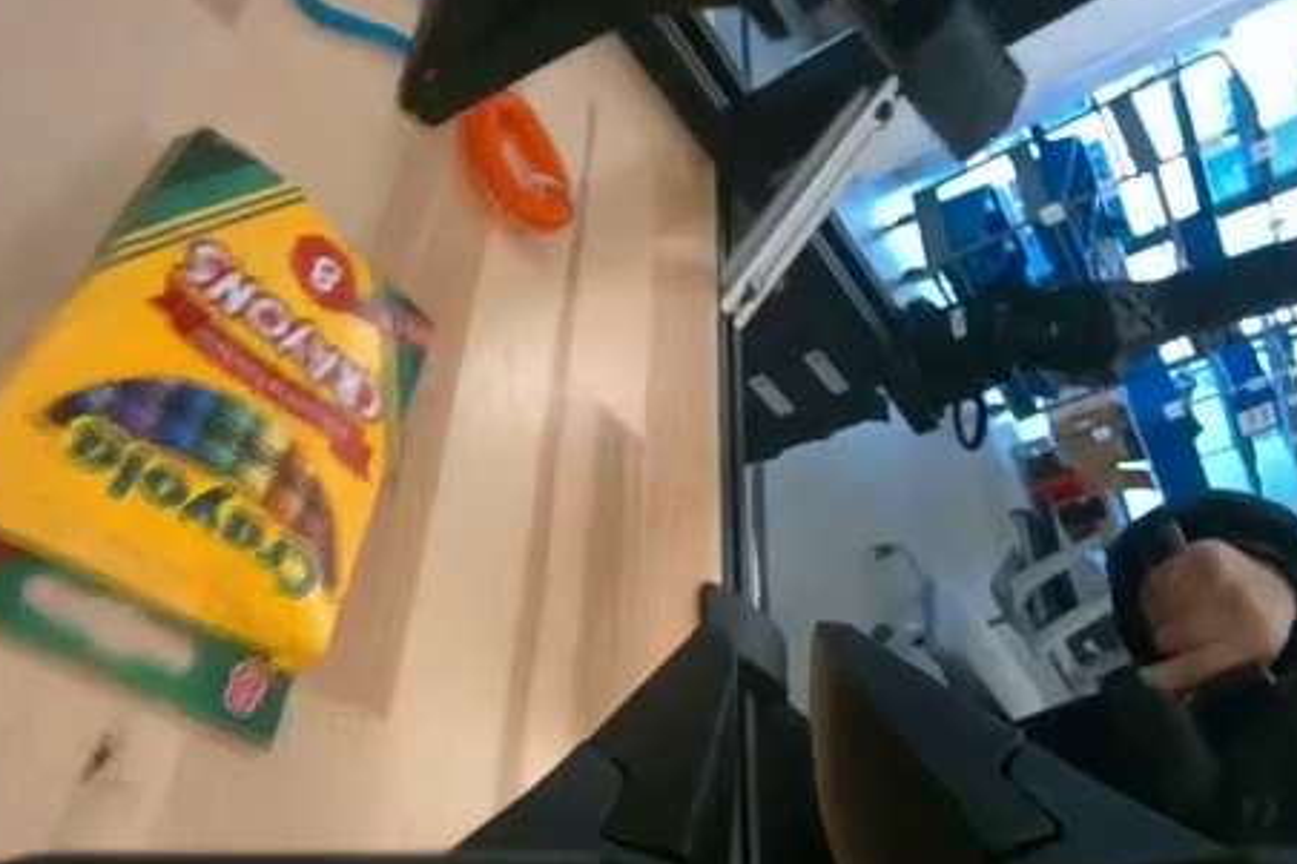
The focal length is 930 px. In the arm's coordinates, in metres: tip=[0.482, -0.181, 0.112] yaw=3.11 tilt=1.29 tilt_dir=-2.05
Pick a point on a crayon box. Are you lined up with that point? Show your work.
Crayon box: at (176, 409)
Going straight down, the gripper lands at: (190, 859)
Error right in the image: about -0.041 m
Error up in the image: about 0.067 m
Image right, in the arm's axes = (cos(yaw), sin(yaw)) = (cos(3.11), sin(3.11)) = (-1.000, 0.032)
Image up, in the arm's axes = (-sin(yaw), cos(yaw)) = (-0.032, -1.000)
Move = error right * image right + error up * image up = -0.041 * (-1.000, 0.032) + 0.067 * (-0.032, -1.000) = (0.039, -0.068) m
Target = tip + move = (0.482, -0.181) + (0.039, -0.068) = (0.521, -0.249) m
Distance to move = sqrt(0.039^2 + (-0.068)^2) = 0.078 m
Lined up (within 0.02 m)? 0.078 >= 0.02, so no
